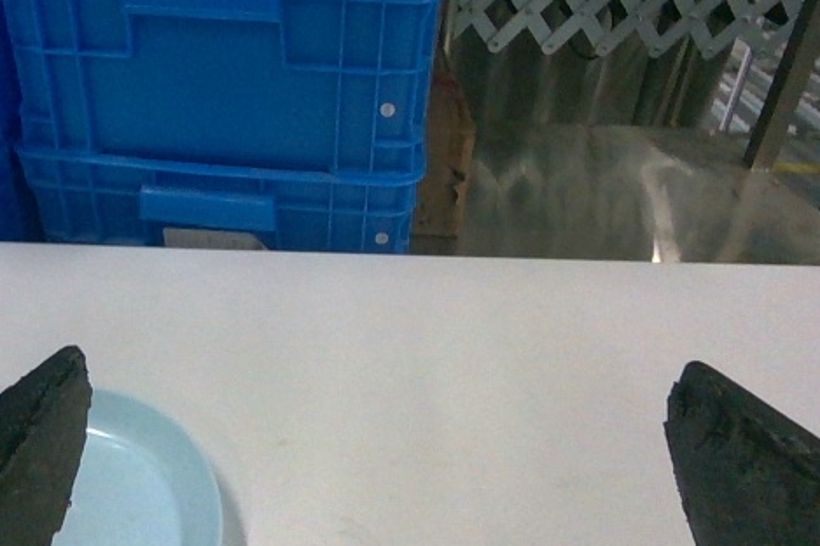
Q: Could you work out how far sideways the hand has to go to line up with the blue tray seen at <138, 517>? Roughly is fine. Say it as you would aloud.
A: ninety-two millimetres left
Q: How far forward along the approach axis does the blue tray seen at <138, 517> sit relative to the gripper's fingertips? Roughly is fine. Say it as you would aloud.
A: one hundred twenty-nine millimetres
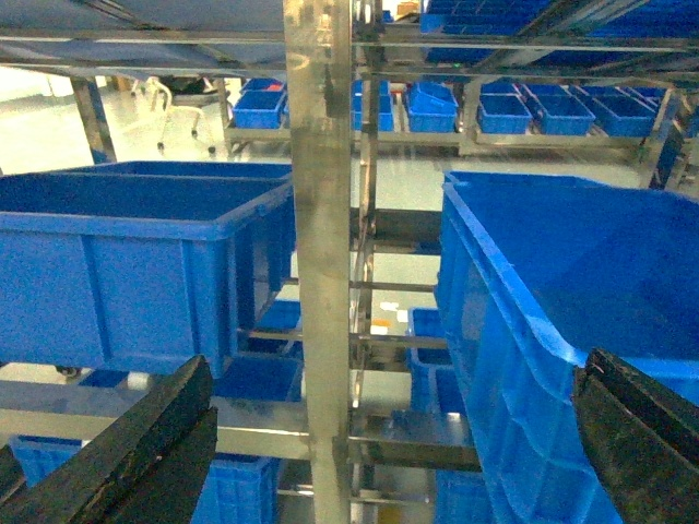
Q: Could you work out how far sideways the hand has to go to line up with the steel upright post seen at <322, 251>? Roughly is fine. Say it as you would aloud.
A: thirty-four millimetres left
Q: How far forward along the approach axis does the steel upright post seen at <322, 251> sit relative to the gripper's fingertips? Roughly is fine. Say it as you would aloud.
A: two hundred two millimetres
